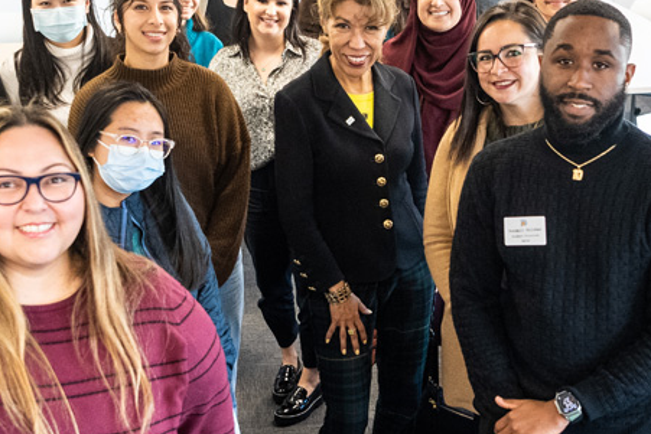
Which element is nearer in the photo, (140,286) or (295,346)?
(140,286)

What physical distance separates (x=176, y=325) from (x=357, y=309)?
104 cm

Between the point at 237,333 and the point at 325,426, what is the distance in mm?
401

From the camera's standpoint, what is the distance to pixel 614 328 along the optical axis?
6.31 ft

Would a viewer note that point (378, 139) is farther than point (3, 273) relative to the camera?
Yes

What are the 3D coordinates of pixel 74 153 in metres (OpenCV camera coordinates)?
(-0.38, -0.09, 1.56)

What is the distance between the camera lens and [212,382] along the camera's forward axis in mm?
1640

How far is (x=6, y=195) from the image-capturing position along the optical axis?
4.83 ft

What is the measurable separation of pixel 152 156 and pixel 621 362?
992mm

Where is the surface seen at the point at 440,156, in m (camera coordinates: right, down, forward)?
(0.28, -0.14, 2.49)

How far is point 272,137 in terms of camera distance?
329 centimetres

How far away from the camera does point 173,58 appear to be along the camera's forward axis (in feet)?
9.16

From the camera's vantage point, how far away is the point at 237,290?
9.40 feet

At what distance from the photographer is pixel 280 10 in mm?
3270

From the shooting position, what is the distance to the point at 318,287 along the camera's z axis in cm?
259

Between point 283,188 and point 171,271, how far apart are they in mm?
501

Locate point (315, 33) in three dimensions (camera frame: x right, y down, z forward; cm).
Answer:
(-4, -65, 369)

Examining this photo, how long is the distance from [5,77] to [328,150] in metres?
1.39

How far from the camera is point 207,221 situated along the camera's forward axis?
8.86 feet

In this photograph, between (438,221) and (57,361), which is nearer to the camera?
(57,361)

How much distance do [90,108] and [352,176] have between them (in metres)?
0.73

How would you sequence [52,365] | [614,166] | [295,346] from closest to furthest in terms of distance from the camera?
[52,365]
[614,166]
[295,346]

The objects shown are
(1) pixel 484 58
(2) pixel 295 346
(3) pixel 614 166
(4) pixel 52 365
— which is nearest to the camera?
(4) pixel 52 365
